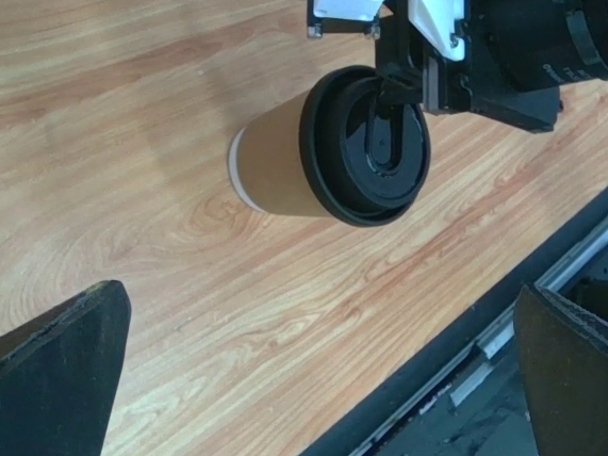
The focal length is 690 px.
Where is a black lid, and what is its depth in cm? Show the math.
Location: (363, 133)
Opposite edges: (352, 68), (376, 224)
Size in pixels = √((376 - 352)² + (224 - 68)²) = 158 px
Real size ≈ 8.6 cm
Distance from the camera = focal length · real size / size in pixels = 690 · 8.6 / 158 = 37.6 cm
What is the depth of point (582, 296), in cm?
65.3
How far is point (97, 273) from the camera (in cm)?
37.9
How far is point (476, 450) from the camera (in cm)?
55.6
